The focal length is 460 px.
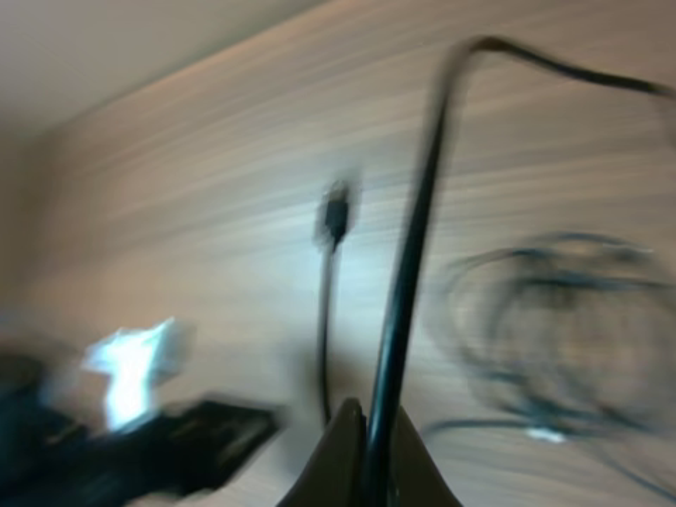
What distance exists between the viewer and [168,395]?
1.787 feet

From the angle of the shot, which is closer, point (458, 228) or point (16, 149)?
point (458, 228)

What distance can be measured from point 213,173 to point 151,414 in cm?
30.7

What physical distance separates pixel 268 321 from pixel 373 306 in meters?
0.125

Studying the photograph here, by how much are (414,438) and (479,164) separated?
1.102 feet

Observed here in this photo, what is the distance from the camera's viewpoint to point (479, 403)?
0.346m

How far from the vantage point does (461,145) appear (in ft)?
1.266

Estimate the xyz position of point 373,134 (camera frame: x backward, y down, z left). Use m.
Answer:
(-0.438, -0.114, -0.035)

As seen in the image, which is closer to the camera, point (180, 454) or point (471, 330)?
point (180, 454)

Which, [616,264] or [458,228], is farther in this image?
[458,228]

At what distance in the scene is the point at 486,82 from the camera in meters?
0.381

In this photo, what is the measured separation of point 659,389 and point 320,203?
322 mm

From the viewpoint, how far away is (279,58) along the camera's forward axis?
0.526 m

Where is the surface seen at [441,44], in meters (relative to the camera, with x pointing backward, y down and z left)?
(-0.410, -0.192, -0.095)

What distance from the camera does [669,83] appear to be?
0.303 m

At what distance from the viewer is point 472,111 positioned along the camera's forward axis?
1.261ft

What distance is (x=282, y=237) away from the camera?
1.587ft
